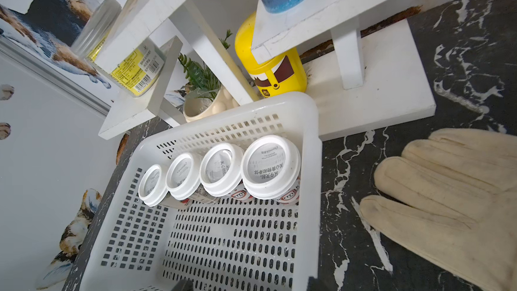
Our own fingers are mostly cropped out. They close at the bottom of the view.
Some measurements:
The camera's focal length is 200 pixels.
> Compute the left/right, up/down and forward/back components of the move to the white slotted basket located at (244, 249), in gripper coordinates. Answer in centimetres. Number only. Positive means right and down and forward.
[-1.0, 13.0, 15.1]
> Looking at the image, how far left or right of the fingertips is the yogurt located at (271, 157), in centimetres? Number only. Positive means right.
2.4
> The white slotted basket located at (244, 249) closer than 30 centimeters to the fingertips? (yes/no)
Yes.
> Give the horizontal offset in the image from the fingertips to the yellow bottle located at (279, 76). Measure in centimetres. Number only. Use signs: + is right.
3.9
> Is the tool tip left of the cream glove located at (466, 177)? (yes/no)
Yes.
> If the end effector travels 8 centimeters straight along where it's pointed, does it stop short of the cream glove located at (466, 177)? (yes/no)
Yes.
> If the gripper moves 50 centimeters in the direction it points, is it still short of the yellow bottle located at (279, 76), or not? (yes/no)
No.
